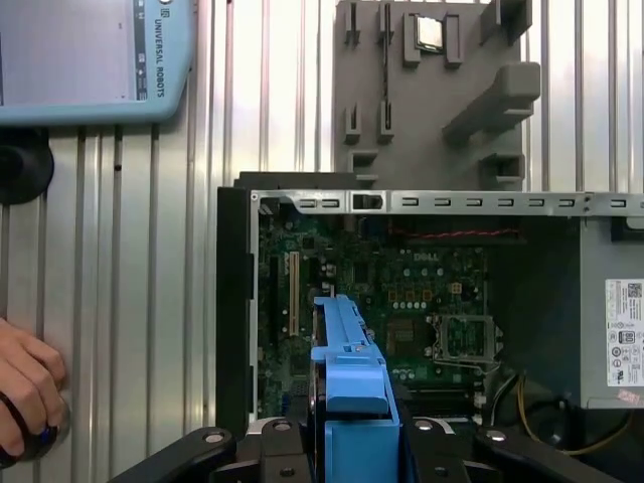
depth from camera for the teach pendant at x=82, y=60 0.406 metres.
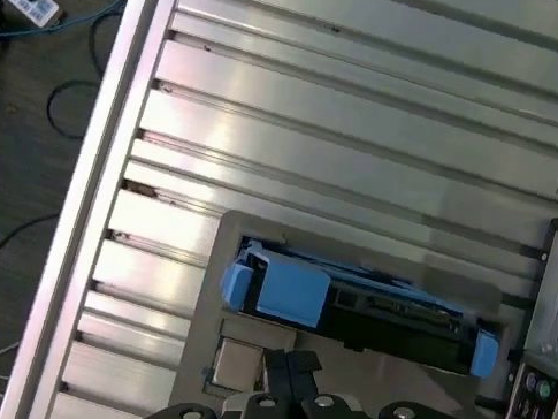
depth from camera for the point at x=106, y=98 0.340 metres.
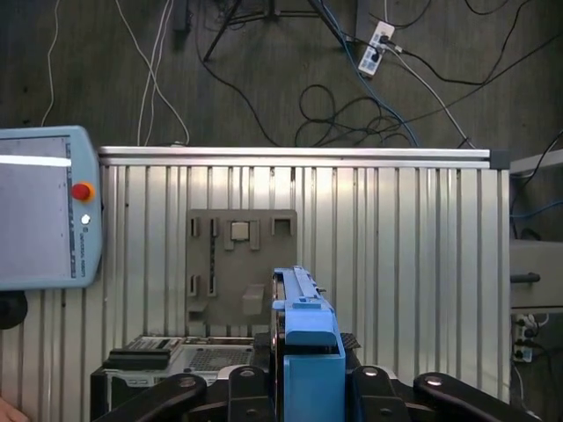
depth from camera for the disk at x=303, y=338 0.124 metres.
